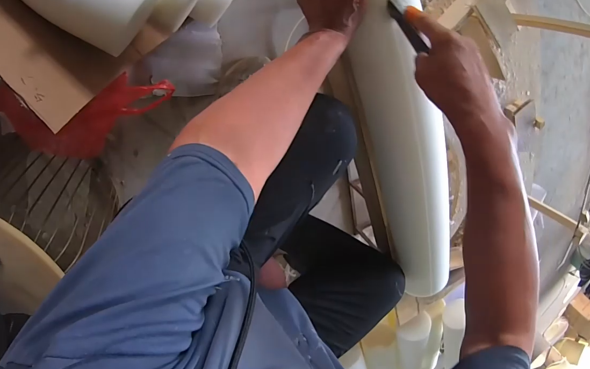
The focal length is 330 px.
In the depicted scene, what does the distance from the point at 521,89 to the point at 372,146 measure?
0.515 metres

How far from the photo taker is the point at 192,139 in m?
0.263

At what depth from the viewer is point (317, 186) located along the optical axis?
0.408 metres

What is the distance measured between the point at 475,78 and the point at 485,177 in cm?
9.4

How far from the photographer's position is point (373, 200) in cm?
60.7

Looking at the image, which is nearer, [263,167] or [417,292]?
[263,167]

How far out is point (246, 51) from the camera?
0.770m

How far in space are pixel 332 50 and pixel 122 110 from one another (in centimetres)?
42.4

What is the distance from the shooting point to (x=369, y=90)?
45.8 cm

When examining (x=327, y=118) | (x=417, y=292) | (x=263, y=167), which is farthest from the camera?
(x=417, y=292)

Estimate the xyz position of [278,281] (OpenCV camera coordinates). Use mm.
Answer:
(-33, 185, 612)

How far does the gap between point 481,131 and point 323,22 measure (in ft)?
0.727

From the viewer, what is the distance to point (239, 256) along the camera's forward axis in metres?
0.388

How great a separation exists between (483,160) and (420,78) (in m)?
0.104

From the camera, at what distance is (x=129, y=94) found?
1.749 ft

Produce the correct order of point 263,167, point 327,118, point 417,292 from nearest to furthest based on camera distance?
point 263,167 < point 327,118 < point 417,292

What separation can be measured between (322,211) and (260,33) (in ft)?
1.892

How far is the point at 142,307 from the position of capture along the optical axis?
6.09 inches

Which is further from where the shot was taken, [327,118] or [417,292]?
[417,292]

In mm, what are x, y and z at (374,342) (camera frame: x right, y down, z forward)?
(294, 580, 1093)

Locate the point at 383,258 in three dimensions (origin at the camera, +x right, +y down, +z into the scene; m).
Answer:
(0.181, 0.149, 0.643)

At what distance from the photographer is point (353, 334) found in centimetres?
57.1
